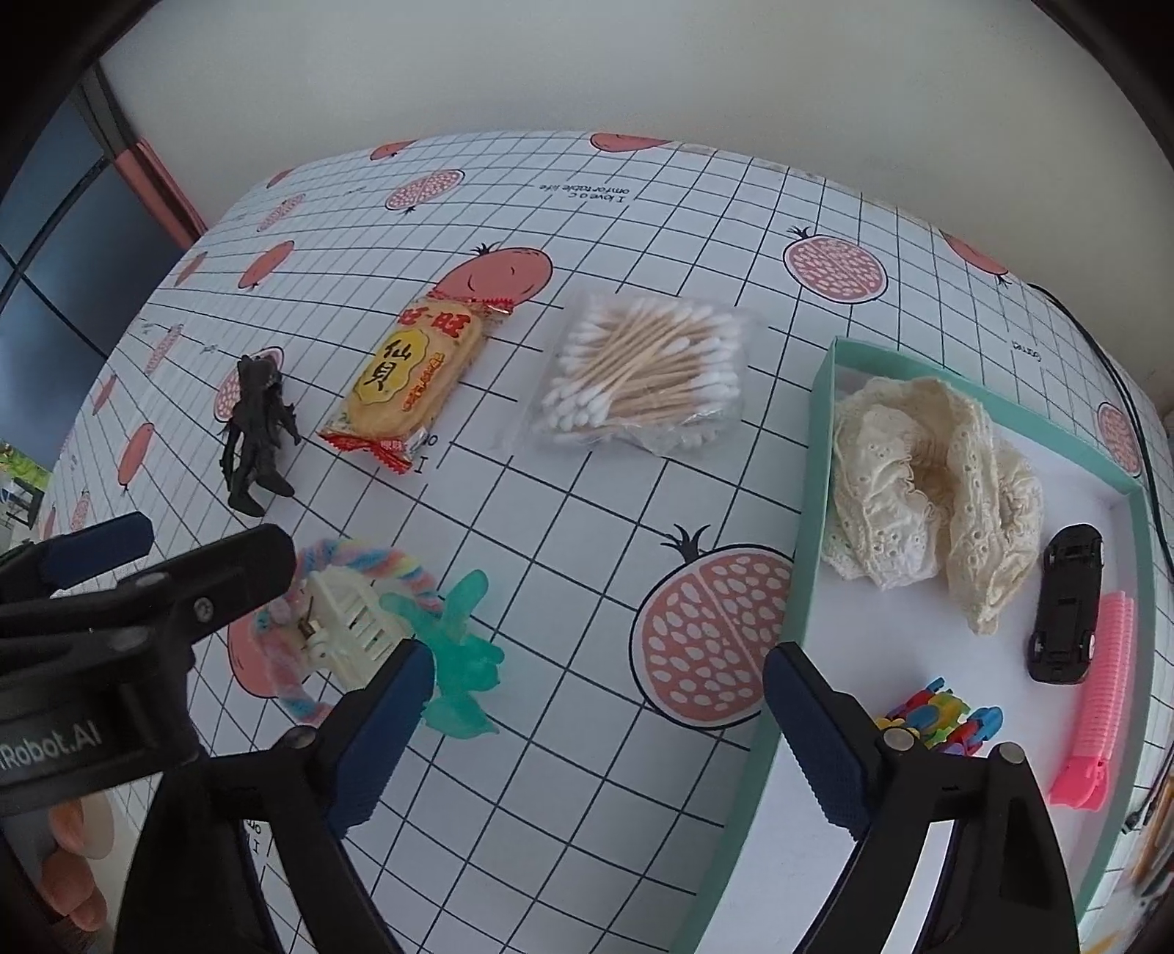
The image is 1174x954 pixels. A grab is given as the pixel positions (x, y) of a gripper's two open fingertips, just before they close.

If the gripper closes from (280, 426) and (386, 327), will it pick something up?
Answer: No

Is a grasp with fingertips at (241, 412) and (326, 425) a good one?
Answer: Yes

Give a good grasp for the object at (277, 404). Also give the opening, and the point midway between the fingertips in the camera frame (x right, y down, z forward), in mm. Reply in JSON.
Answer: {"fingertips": [[222, 490], [310, 390]], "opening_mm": 80, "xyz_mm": [-183, -42, 197]}

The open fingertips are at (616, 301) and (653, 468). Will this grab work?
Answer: Yes

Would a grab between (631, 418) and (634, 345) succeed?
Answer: No

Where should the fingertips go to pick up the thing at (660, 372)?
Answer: [[544, 370], [759, 396]]

